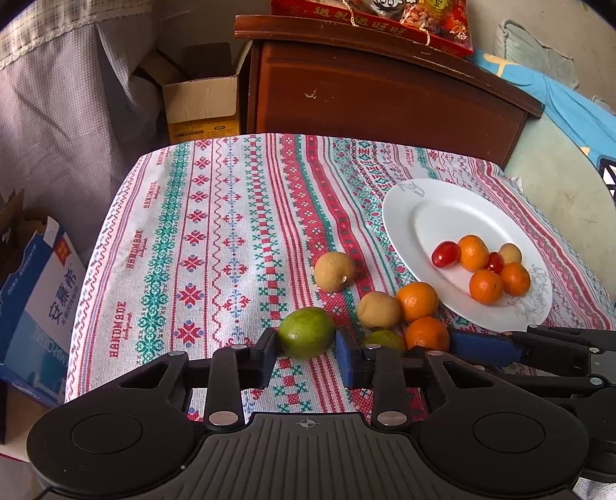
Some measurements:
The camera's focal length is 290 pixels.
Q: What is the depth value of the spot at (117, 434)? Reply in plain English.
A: 0.046 m, roughly.
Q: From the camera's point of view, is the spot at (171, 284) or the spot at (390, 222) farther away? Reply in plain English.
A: Looks like the spot at (390, 222).
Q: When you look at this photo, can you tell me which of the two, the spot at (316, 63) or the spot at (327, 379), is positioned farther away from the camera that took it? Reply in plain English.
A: I think the spot at (316, 63).
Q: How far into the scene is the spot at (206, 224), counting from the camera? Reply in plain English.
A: About 0.234 m from the camera.
